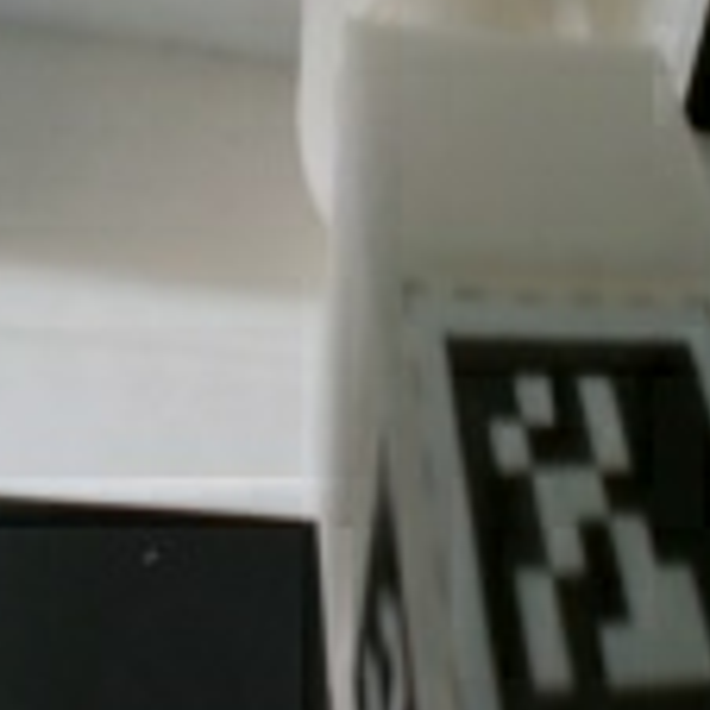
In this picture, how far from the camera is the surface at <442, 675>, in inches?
2.4 in
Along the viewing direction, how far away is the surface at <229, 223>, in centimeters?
12.5 cm
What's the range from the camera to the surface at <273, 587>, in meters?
0.204 m
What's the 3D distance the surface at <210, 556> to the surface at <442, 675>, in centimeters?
14.2 cm
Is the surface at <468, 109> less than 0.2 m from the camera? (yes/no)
Yes
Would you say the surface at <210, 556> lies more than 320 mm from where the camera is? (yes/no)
No
